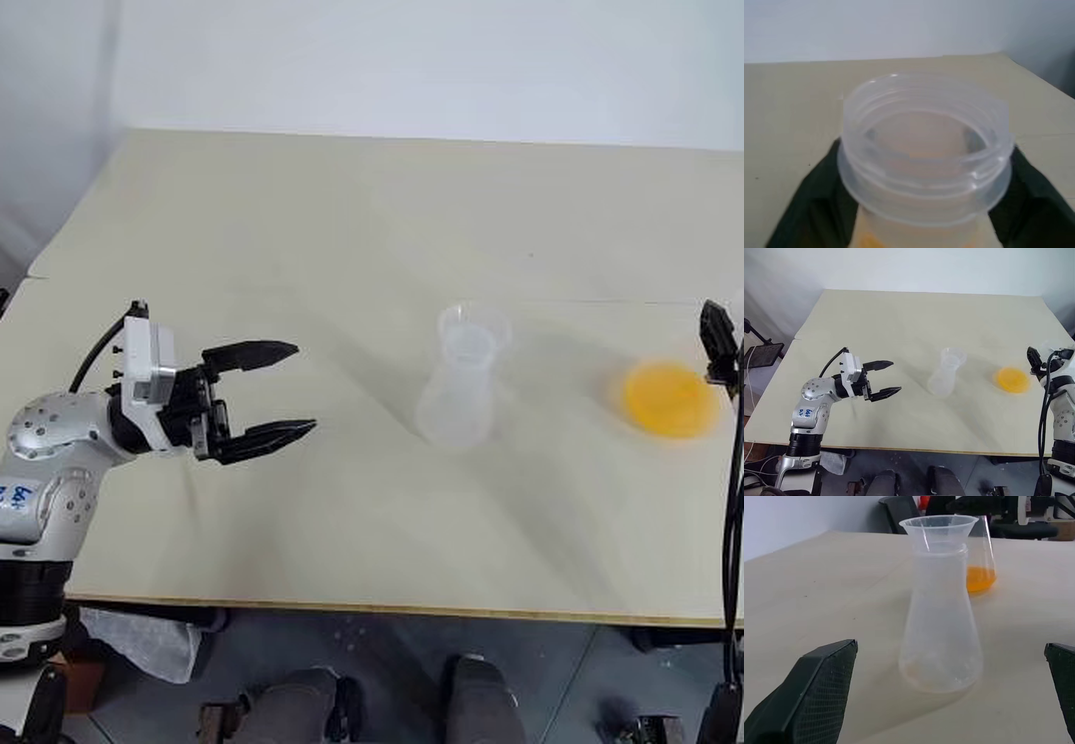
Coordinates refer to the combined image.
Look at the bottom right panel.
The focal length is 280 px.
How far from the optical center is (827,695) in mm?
74

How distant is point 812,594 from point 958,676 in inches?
13.07

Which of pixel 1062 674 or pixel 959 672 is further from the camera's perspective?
pixel 959 672

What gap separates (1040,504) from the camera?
12.89 inches

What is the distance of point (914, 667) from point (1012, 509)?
9.13 inches

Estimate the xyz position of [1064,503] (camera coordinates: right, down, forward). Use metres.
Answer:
(0.182, -0.138, 0.320)

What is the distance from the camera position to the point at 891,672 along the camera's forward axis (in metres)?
0.29

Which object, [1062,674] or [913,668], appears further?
[913,668]

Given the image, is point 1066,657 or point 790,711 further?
point 1066,657

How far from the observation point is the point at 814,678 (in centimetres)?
6.9

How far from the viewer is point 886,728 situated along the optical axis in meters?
0.23

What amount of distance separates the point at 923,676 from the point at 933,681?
1.1cm

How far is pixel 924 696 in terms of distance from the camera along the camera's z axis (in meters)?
0.26

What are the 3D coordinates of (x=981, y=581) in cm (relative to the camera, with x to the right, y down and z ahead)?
(10.9, -5.9, 41.9)

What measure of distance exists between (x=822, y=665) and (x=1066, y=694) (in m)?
0.07

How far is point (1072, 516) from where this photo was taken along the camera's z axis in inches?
12.55

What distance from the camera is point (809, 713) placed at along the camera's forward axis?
6.5cm
